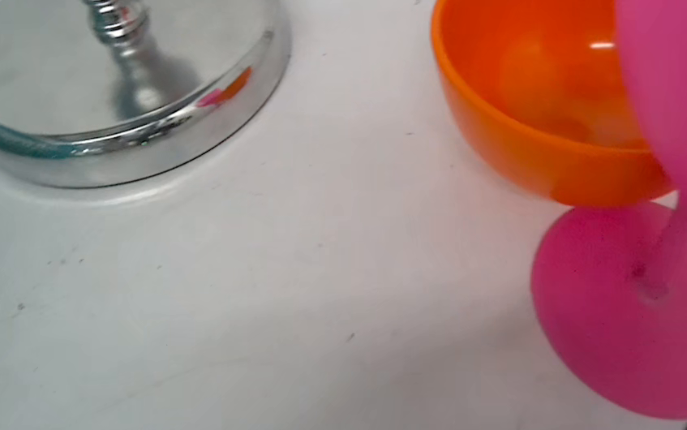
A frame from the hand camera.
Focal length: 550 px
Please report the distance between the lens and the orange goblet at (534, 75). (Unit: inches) 8.6
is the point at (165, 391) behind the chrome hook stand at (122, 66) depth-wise no
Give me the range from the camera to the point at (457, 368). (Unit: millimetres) 176
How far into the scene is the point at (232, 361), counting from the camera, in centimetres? 18.9
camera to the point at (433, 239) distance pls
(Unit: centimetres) 20.4
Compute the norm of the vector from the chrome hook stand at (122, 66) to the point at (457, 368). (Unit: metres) 0.182
